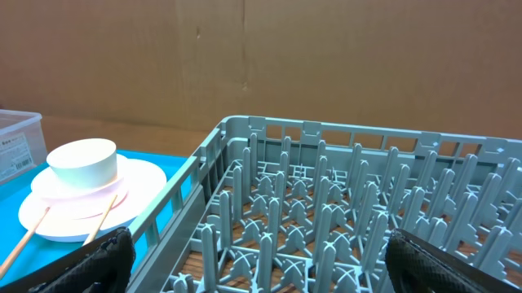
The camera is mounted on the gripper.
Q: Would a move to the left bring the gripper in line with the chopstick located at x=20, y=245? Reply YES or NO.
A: YES.
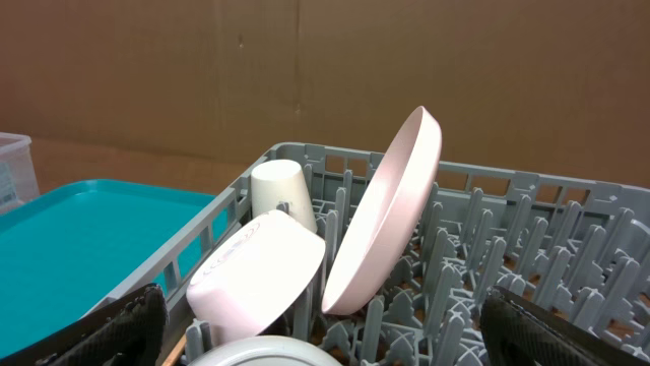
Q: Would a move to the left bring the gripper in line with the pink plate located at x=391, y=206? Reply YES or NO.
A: NO.
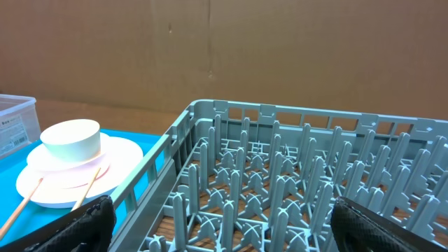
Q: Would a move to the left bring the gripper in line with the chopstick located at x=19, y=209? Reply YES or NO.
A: YES.
